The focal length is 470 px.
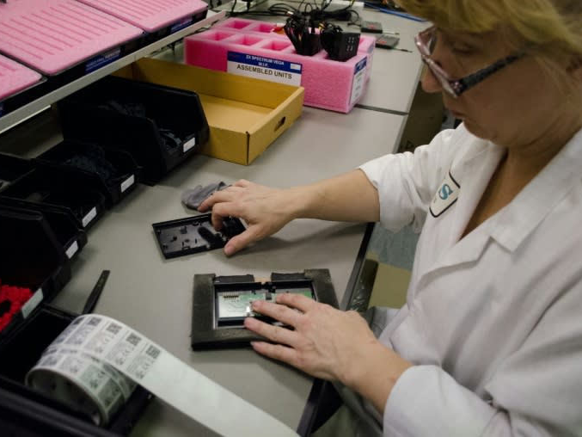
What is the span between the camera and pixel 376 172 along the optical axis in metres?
1.00

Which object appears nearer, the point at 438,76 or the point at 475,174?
the point at 438,76

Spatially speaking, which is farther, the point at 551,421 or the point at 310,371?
the point at 310,371

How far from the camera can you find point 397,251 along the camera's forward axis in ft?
7.32

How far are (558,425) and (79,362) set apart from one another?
560 mm

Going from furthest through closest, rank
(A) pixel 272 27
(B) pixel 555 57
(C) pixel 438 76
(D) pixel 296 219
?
(A) pixel 272 27 > (D) pixel 296 219 > (C) pixel 438 76 > (B) pixel 555 57

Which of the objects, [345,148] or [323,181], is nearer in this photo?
[323,181]

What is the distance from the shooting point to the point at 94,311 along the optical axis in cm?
74

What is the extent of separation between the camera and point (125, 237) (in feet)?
2.93

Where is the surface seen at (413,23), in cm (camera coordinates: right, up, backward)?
(58, 93, -226)

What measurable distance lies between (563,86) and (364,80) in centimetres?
104

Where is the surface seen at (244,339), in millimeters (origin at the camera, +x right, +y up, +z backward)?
(-69, -178, -689)

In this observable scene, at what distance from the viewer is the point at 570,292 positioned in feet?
1.83

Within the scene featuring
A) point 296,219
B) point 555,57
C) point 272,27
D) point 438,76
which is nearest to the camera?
point 555,57

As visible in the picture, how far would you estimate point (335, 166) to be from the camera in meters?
1.16

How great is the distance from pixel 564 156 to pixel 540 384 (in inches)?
11.3

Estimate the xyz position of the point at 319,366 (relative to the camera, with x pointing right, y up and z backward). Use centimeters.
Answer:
(4, -21, -66)

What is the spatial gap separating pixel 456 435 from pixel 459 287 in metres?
0.20

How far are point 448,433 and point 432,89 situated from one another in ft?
1.52

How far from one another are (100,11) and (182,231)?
554 millimetres

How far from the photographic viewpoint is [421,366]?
2.21ft

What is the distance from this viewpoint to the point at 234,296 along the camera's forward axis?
0.77 meters

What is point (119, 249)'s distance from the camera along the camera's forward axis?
0.87 meters
